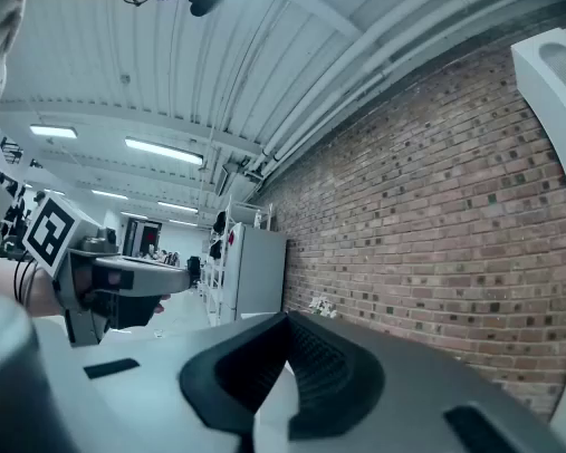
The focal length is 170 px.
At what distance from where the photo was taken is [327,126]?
5.227 feet

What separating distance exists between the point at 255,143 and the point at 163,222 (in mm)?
3945

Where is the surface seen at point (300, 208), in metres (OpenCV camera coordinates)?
(0.198, -0.205, 1.848)

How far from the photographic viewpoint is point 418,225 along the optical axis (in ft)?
2.47

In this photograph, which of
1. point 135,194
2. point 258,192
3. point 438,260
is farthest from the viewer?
point 135,194

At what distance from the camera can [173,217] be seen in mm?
4421

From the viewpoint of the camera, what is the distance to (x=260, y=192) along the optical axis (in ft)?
10.81

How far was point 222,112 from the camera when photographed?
1841 millimetres

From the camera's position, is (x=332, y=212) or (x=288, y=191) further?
(x=288, y=191)

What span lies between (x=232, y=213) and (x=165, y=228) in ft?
11.21

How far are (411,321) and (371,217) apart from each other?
26.58 inches

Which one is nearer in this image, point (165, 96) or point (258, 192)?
point (165, 96)

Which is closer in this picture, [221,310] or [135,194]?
[221,310]

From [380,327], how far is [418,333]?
23.0cm

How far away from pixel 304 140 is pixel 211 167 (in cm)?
221.3

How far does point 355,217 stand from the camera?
3.802 feet

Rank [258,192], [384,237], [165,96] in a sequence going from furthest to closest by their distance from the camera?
[258,192]
[165,96]
[384,237]

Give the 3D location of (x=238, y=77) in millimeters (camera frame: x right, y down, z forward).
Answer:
(-468, -1546, 1395)

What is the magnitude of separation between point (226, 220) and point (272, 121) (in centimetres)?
142.2

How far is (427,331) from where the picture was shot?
1.887 ft

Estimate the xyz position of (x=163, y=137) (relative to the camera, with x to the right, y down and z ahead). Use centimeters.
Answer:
(-193.9, -144.9, 224.1)

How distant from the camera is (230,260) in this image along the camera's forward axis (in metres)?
1.73

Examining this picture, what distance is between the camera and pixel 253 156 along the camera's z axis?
8.012 feet
